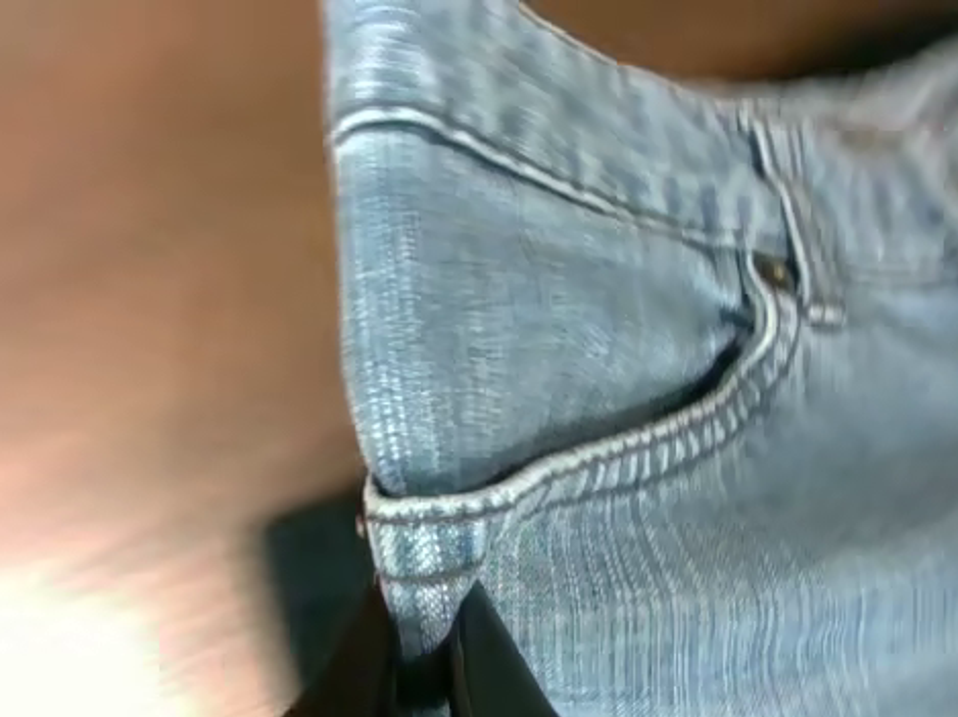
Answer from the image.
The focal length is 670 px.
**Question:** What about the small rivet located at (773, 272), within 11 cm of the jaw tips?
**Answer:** No

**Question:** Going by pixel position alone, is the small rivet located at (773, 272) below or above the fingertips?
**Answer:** Above

